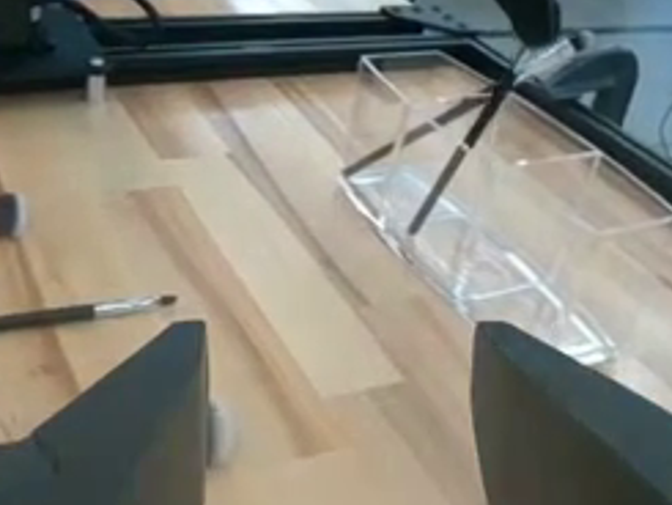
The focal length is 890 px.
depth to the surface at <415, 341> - 42 cm
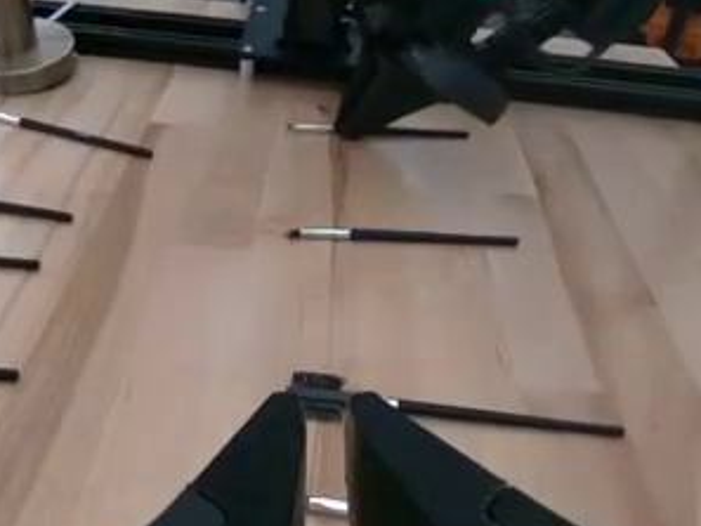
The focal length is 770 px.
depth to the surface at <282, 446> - 8 cm
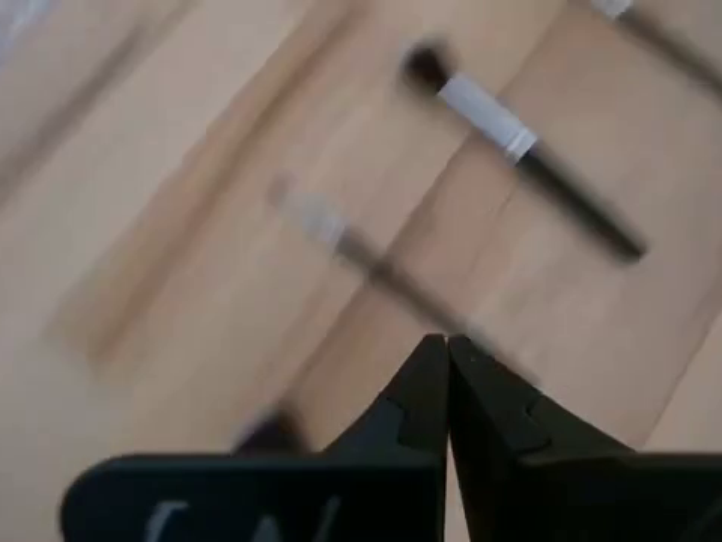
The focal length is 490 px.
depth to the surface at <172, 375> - 20 cm
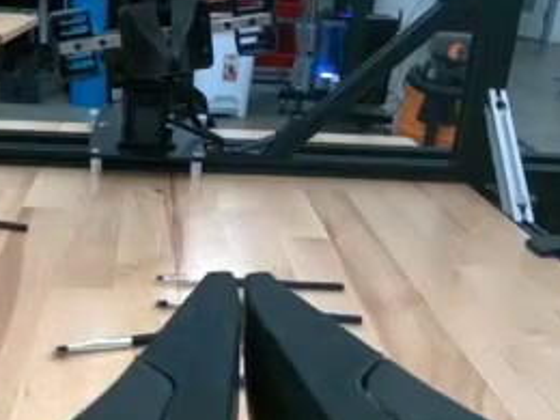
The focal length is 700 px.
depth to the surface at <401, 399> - 7 cm
